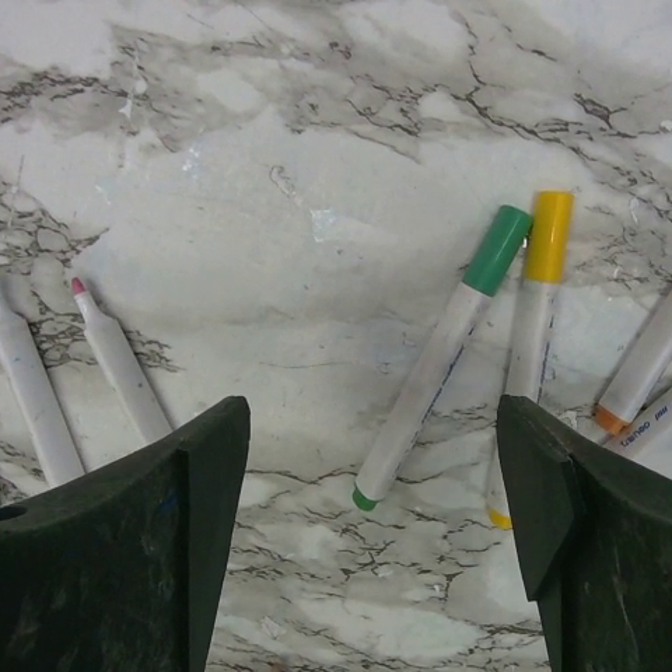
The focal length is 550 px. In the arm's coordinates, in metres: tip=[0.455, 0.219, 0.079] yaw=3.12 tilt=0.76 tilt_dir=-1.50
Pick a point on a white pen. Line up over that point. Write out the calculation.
White pen: at (114, 356)
Going straight down, the gripper lands at: (391, 367)
Error right in the picture ~ -0.104 m
Error up in the picture ~ 0.005 m
Picture right, in the arm's axes = (cos(yaw), sin(yaw)) = (cos(3.12), sin(3.12)) = (-1.000, 0.022)
Picture up, in the arm's axes = (-sin(yaw), cos(yaw)) = (-0.022, -1.000)
Move = error right * picture right + error up * picture up = -0.104 * (-1.000, 0.022) + 0.005 * (-0.022, -1.000) = (0.104, -0.007) m
Target = tip + move = (0.455, 0.219) + (0.104, -0.007) = (0.559, 0.212) m
Length of the move = sqrt(0.104**2 + (-0.007)**2) = 0.104 m
Already lined up (within 0.02 m)? 0.104 >= 0.02, so no
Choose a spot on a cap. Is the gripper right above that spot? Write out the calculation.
Cap: at (506, 234)
Going straight down, the gripper lands at: (391, 367)
Error right in the picture ~ 0.040 m
Error up in the picture ~ 0.048 m
Picture right, in the arm's axes = (cos(yaw), sin(yaw)) = (cos(3.12), sin(3.12)) = (-1.000, 0.022)
Picture up, in the arm's axes = (-sin(yaw), cos(yaw)) = (-0.022, -1.000)
Move = error right * picture right + error up * picture up = 0.040 * (-1.000, 0.022) + 0.048 * (-0.022, -1.000) = (-0.041, -0.047) m
Target = tip + move = (0.455, 0.219) + (-0.041, -0.047) = (0.414, 0.172) m
Length of the move = sqrt((-0.041)**2 + (-0.047)**2) = 0.062 m
Lined up (within 0.02 m)? 0.062 >= 0.02, so no
